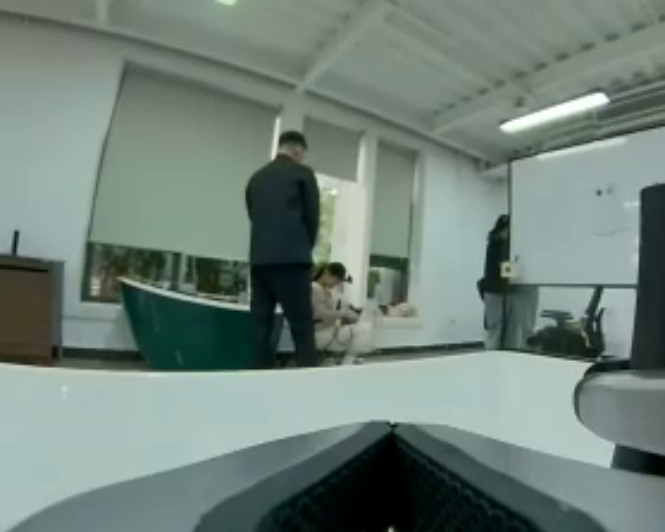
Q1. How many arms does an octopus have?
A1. Eight arms

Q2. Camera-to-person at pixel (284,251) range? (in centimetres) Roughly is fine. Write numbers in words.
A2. Two hundred ten centimetres

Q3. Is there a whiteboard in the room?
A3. Yes, on the right.

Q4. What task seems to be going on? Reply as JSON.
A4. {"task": "unclear; someone stands near a seated person by the windows"}

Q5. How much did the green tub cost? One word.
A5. Unknown

